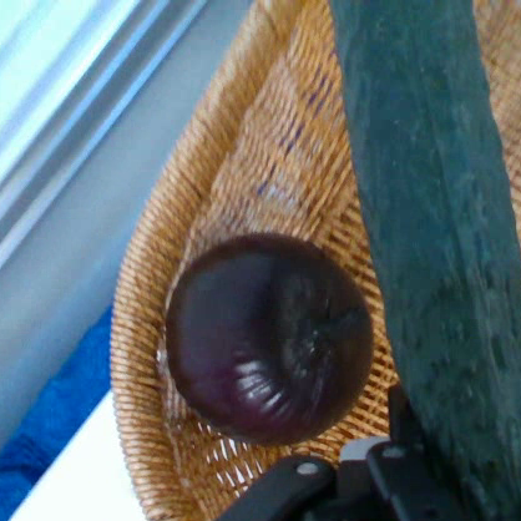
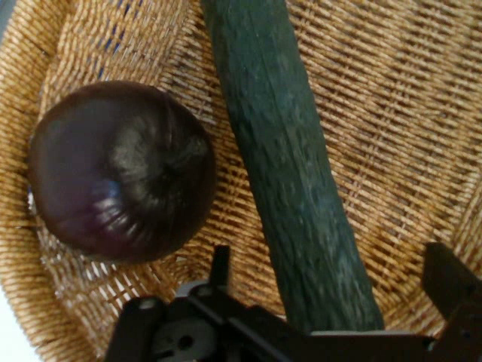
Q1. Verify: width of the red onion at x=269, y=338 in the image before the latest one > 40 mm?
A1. Yes

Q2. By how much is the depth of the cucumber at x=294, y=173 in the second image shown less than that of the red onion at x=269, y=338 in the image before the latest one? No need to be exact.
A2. 80 mm

